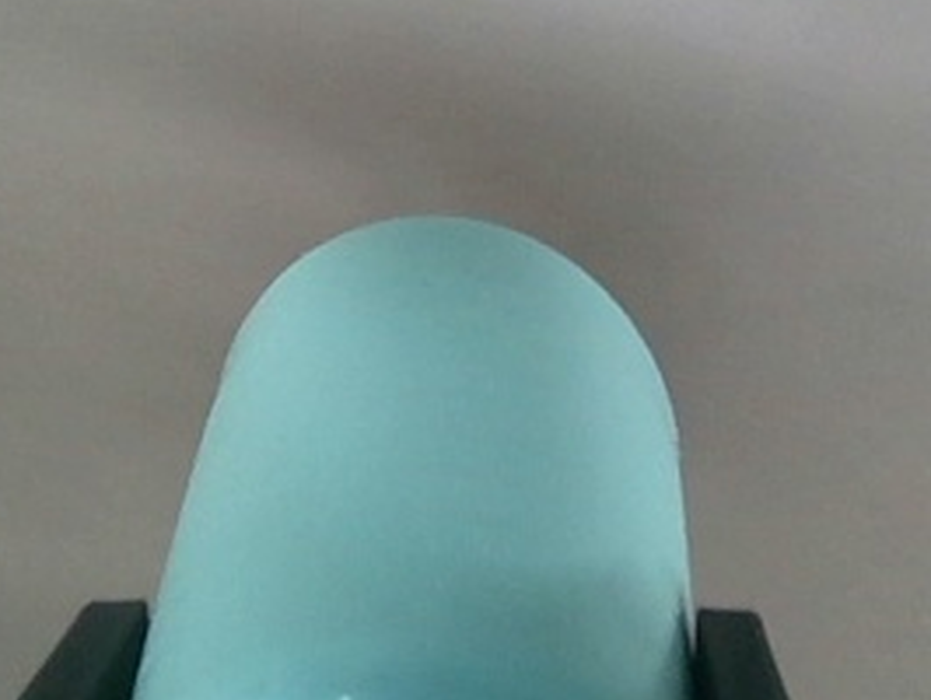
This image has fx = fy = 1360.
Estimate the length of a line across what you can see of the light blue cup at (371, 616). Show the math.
Actual span ~ 5.5 cm
Opposite edges: (155, 616), (687, 616)
Span in the image = 687 - 155 = 532 px
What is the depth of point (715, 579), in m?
0.39
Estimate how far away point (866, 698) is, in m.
0.40
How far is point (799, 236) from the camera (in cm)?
37.2
